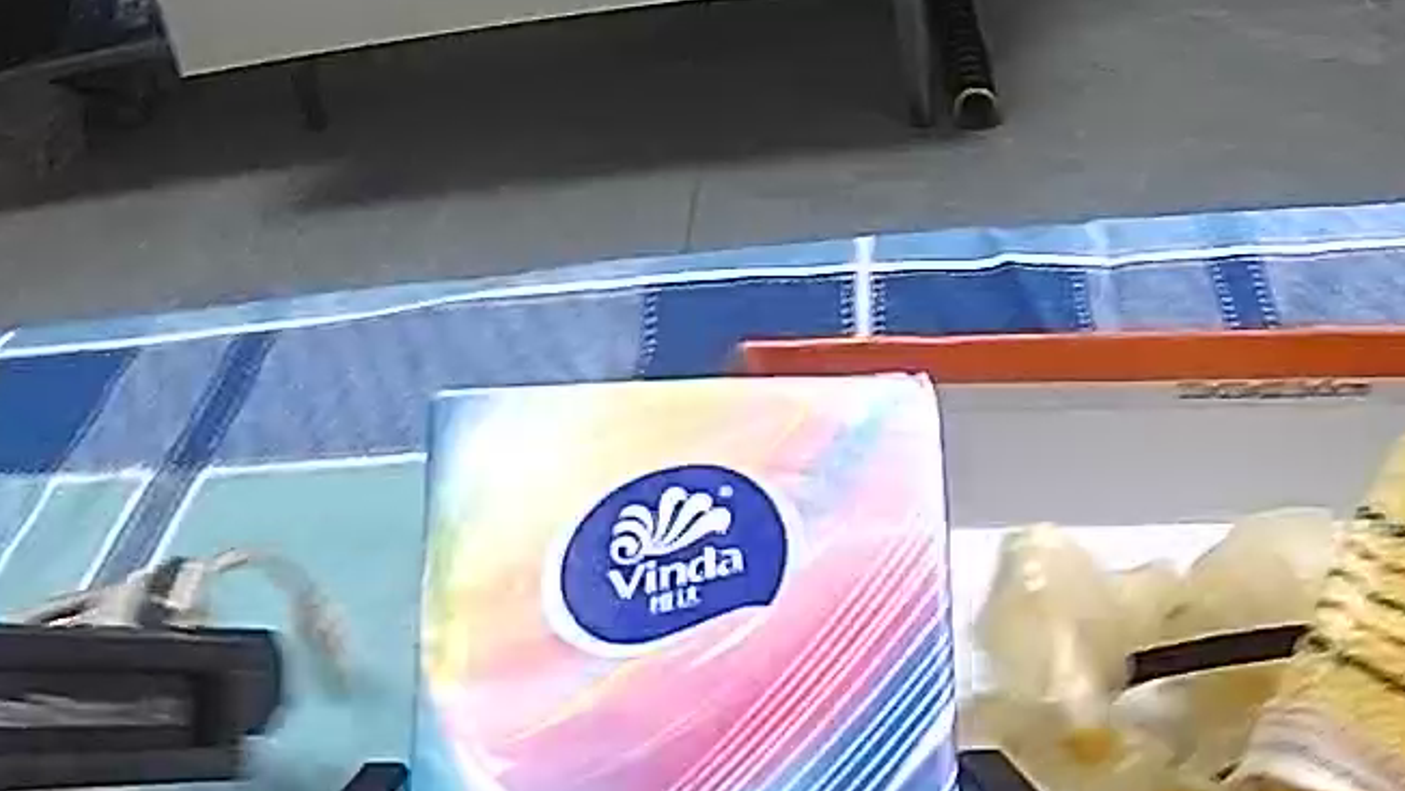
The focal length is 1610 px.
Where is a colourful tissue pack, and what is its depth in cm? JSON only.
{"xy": [679, 744], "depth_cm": 13.0}
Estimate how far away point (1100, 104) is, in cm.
137.0
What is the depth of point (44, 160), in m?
1.602
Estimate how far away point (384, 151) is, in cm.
151.4
